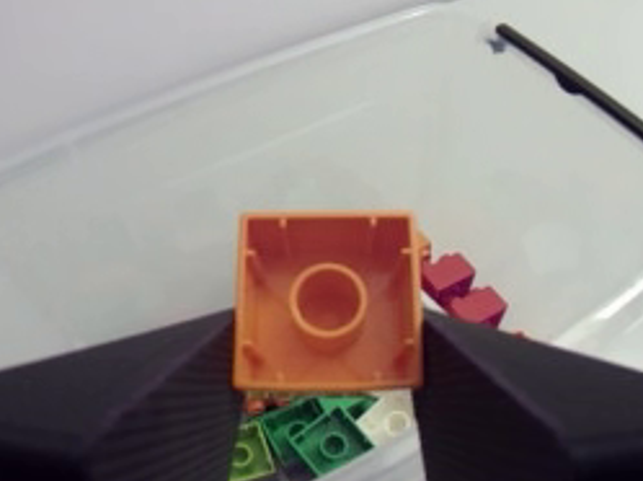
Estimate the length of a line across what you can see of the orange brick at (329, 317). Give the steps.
Real size ~ 3.2 cm
Edges: (329, 213), (329, 394)
Size in the image = 394 - 213 = 181 px
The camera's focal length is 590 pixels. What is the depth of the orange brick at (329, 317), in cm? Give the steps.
Distance from the camera = focal length * real size / size in the image = 590 * 3.2 / 181 = 10.4 cm
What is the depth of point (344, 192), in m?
0.336
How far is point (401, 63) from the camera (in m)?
0.305
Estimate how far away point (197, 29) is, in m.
0.529
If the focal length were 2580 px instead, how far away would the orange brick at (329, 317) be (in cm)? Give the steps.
Distance from the camera = focal length * real size / size in the image = 2580 * 3.2 / 181 = 45.6 cm
